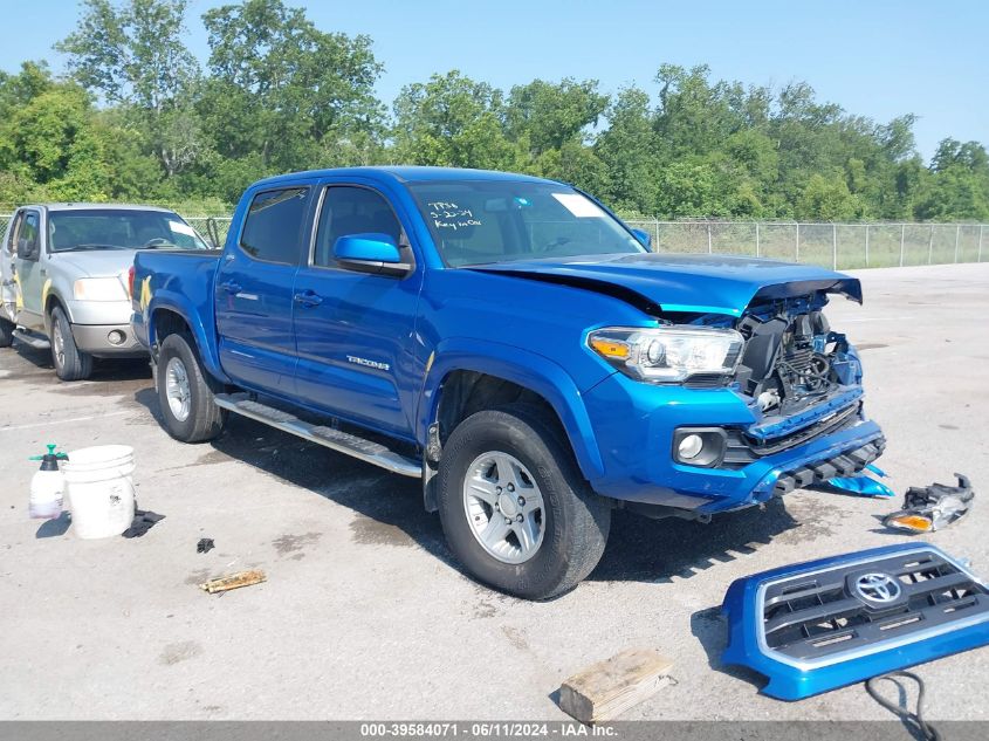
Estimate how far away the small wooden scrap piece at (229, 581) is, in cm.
435.5
